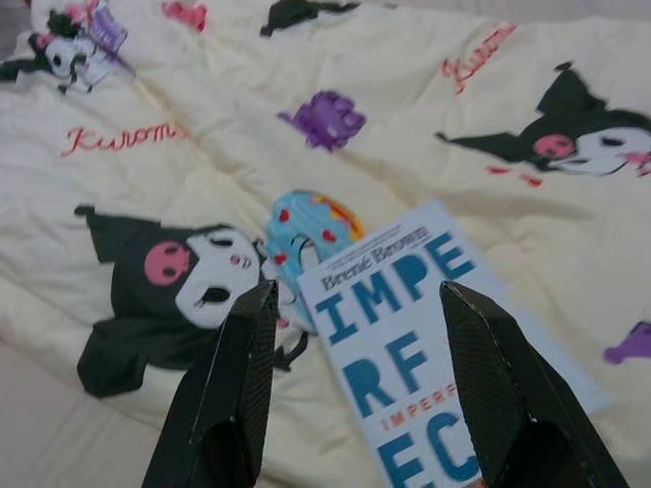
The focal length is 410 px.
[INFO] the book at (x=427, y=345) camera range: 30 cm
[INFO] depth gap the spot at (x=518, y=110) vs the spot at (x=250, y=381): 41 cm
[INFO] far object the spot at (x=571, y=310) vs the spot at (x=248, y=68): the spot at (x=248, y=68)
